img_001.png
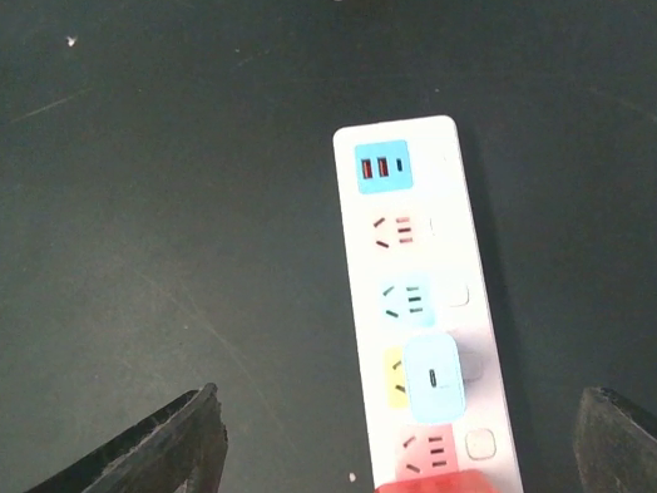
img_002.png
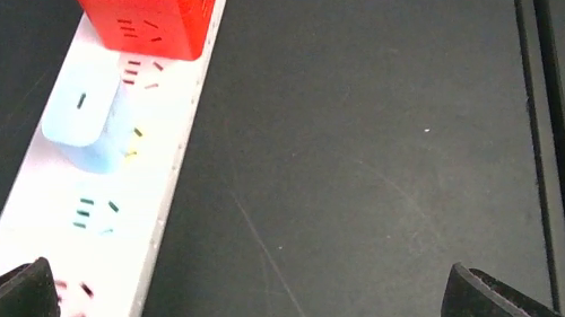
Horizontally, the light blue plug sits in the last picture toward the left.
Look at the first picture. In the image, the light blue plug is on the right.
